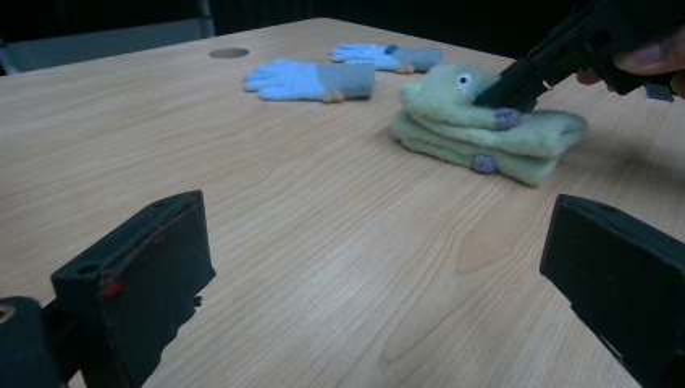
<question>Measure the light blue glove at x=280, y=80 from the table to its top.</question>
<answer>I'd say 2.0cm.</answer>
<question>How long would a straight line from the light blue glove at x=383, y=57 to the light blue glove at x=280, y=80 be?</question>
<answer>Looks like 13.7cm.</answer>
